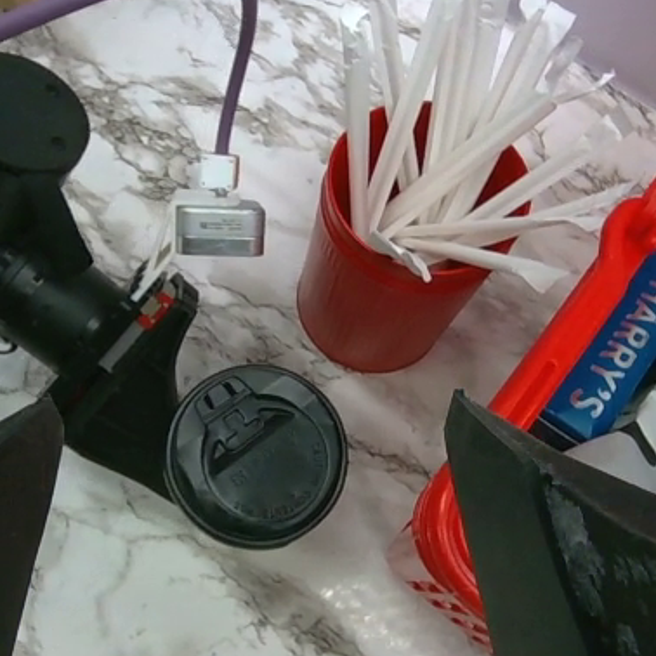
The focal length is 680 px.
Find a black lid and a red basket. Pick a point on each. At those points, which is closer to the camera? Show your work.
Black lid: pixel (257, 446), depth ~ 32.2 cm
Red basket: pixel (431, 557), depth ~ 20.2 cm
Comparison: 20.2 < 32.2
Closer to the camera: red basket
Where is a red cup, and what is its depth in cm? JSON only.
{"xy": [372, 316], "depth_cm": 38.4}
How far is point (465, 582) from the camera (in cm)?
19.4
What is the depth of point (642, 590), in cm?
7.0
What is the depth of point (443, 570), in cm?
19.7
